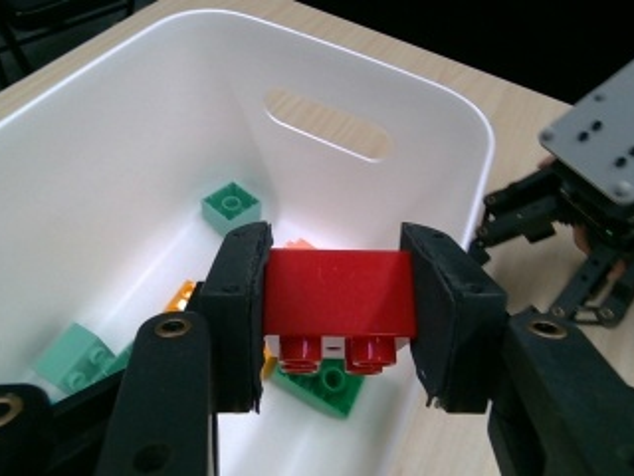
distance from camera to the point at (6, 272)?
8 inches
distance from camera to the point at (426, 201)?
10 inches
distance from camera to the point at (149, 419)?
2 inches
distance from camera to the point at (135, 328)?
11 inches
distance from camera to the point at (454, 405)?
3 inches
